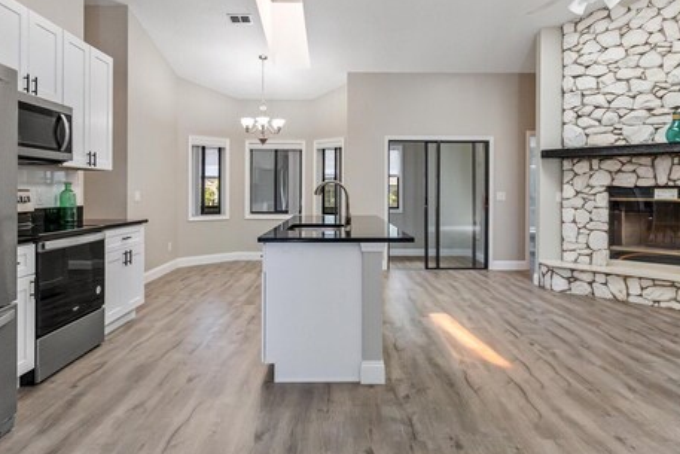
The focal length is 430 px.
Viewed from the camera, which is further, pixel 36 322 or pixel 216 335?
pixel 216 335

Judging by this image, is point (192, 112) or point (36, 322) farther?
point (192, 112)

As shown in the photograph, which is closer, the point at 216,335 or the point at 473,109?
the point at 216,335

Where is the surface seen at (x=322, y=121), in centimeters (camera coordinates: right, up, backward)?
(-32, 193, -769)

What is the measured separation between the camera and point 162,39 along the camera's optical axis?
557 cm

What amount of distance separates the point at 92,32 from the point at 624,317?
6.49 meters

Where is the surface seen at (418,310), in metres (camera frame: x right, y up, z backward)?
(0.81, -0.84, -4.53)

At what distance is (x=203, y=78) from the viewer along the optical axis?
680 centimetres

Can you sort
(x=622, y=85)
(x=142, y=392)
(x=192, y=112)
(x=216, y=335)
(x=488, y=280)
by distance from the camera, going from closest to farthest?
1. (x=142, y=392)
2. (x=216, y=335)
3. (x=622, y=85)
4. (x=488, y=280)
5. (x=192, y=112)

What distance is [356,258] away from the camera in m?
2.76

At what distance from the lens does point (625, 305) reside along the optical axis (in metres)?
4.77

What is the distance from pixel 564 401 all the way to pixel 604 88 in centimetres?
399

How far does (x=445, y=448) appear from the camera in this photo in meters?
2.12

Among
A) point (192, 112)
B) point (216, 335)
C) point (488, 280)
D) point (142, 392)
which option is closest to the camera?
point (142, 392)

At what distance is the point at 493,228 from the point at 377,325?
4475 millimetres

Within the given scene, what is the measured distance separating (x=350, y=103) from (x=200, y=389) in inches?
193

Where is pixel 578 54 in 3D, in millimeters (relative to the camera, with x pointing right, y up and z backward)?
(2920, 2125, -5151)

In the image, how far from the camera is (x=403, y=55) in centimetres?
598

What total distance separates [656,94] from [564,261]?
2136mm

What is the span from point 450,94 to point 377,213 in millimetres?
2167

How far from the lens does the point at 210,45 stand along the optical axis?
569cm

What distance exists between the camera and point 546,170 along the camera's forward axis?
17.9 ft

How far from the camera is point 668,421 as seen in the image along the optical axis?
93.4 inches
